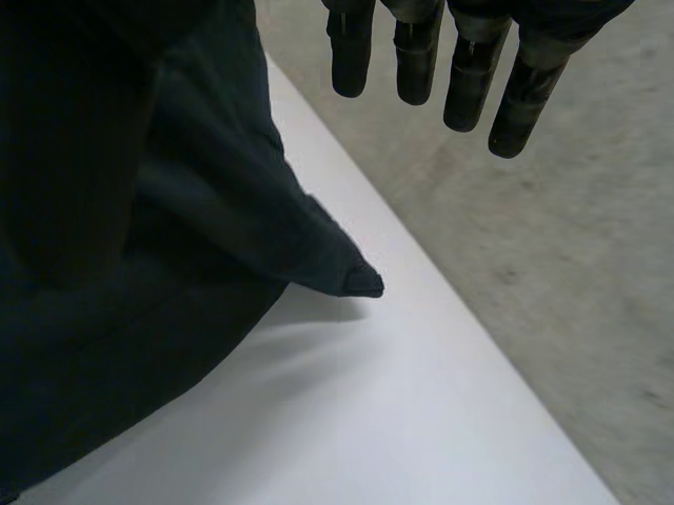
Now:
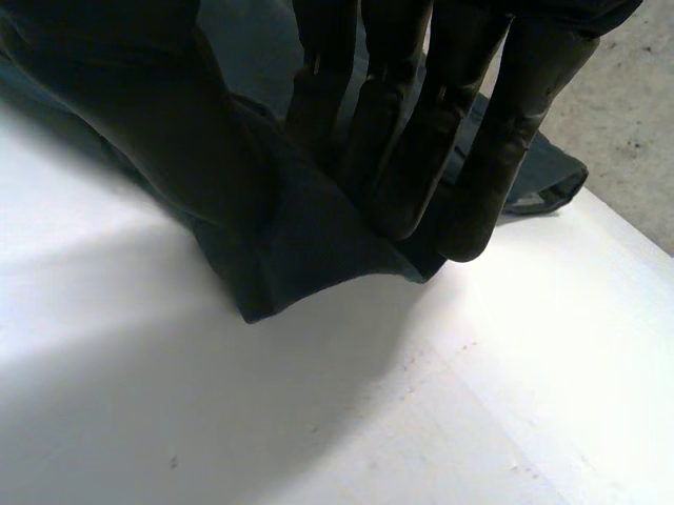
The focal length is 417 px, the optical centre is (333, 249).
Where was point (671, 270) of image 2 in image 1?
[519, 408]
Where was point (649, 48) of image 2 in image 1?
[528, 185]
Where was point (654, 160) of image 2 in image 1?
[524, 290]
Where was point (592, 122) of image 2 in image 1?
[476, 241]
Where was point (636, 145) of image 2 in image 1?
[510, 273]
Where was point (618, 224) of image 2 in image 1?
[481, 351]
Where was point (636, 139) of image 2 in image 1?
[511, 267]
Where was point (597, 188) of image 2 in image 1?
[473, 306]
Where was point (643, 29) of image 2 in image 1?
[525, 167]
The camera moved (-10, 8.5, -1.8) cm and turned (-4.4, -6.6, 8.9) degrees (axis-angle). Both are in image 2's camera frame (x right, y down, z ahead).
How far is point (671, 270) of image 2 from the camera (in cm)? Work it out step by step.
In image 1: (519, 408)
Lens distortion: small
Corrected for the turn = (519, 408) rotated by (4.4, 6.6, -8.9) degrees = (596, 346)
Parallax in y = 346 - 270 = 76 px
Pixels from centre = 346 - 249 = 97 px
Depth = (focal length * move down - pixels from centre * move ahead) / parallax = (417 * 8.5 - 97 * (-1.8)) / 76 = (3544.5 - (-174.6)) / 76 = 3719.1 / 76 = 48.9 cm
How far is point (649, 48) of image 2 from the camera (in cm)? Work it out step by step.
In image 1: (528, 185)
Lens distortion: small
Corrected for the turn = (528, 185) rotated by (4.4, 6.6, -8.9) degrees = (578, 111)
Parallax in x = 578 - 649 = -71 px
Pixels from centre = 578 - 333 = 245 px
Depth = (focal length * move right - pixels from centre * move ahead) / parallax = (417 * (-10) - 245 * (-1.8)) / (-71) = (-4170 - (-441)) / (-71) = -3729 / (-71) = 52.5 cm
